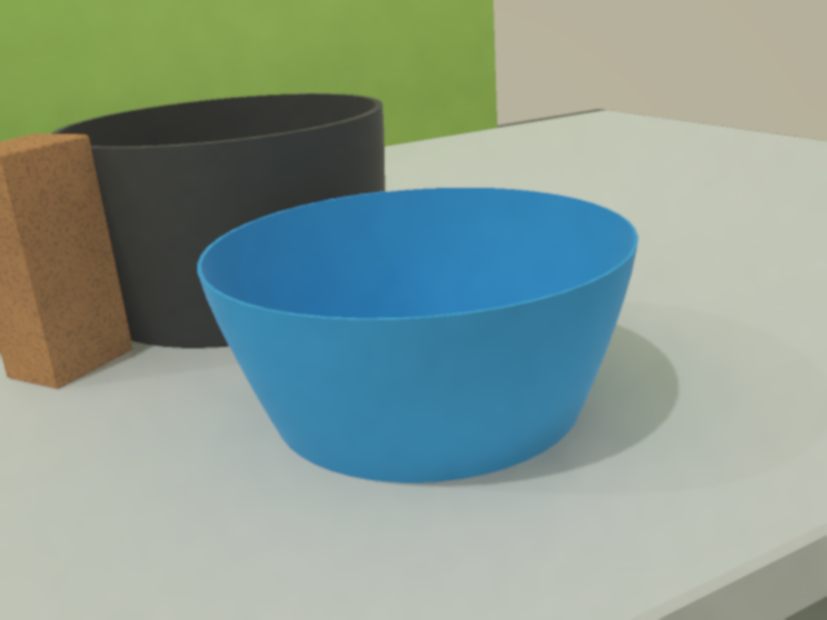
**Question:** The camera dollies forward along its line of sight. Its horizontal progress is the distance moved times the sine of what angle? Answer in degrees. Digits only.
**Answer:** 69

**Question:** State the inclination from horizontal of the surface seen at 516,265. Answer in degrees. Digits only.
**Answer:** 73

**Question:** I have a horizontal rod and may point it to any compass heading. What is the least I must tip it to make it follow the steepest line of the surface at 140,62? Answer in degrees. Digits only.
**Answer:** 90

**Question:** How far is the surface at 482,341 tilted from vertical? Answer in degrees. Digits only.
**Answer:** 12

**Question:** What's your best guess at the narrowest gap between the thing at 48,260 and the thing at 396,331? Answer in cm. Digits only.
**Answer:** 8

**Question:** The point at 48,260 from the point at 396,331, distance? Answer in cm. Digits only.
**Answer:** 19

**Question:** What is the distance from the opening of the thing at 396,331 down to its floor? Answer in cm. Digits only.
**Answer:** 6

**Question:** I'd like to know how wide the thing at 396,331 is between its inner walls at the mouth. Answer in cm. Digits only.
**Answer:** 15

